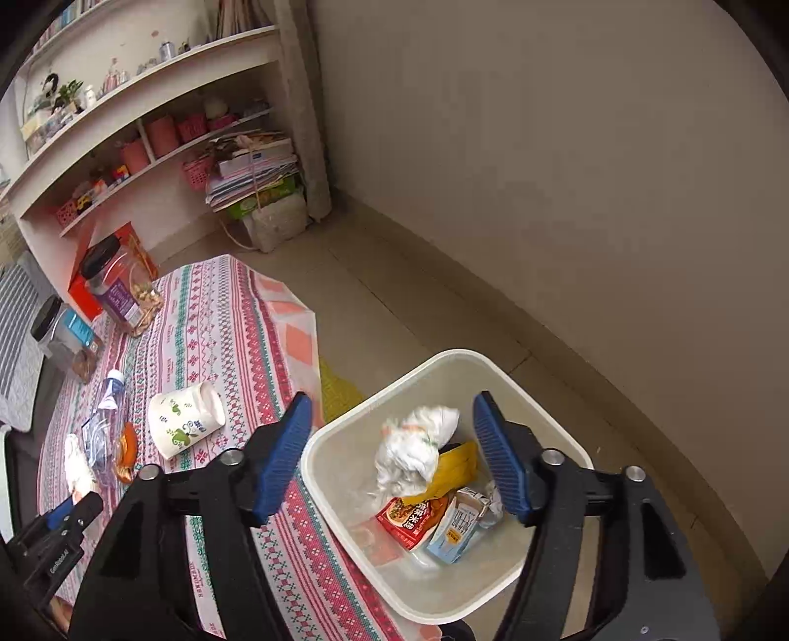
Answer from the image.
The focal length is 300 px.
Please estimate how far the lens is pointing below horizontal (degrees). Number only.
48
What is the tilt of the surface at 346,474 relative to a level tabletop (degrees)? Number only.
88
